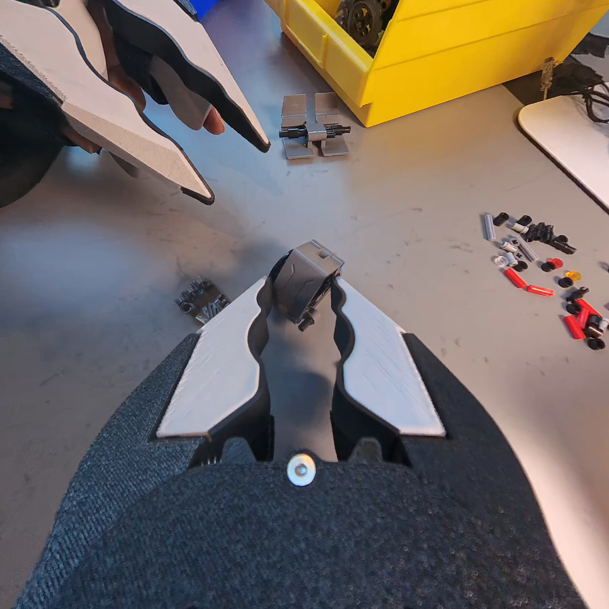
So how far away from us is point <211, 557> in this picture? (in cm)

4 cm.

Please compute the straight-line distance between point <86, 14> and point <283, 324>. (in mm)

190 mm.

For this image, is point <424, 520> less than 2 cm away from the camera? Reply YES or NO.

NO.

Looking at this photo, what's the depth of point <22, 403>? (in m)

0.14 m.

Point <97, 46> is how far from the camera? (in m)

0.14 m.

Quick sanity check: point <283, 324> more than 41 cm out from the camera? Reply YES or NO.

NO.

